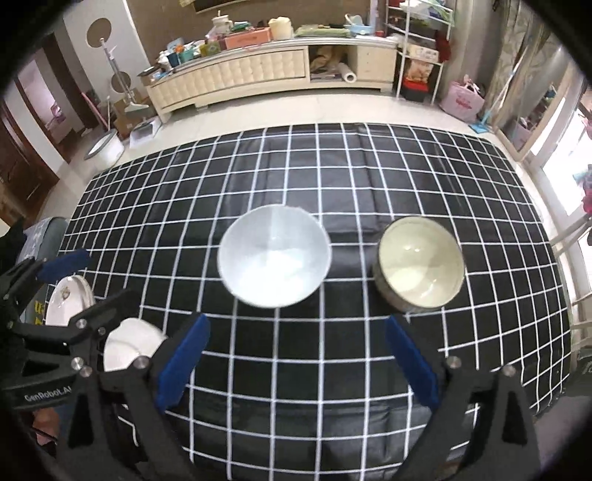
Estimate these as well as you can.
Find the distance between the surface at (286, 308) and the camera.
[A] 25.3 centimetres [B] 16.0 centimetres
[A]
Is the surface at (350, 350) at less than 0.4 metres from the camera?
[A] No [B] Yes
[B]
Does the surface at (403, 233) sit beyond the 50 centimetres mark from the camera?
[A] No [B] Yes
[A]
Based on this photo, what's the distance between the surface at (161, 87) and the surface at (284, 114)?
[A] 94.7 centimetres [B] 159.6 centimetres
[A]
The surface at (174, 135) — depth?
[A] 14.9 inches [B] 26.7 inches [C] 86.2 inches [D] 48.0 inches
[D]
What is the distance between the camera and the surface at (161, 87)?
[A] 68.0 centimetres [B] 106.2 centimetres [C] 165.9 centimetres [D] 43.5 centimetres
[B]
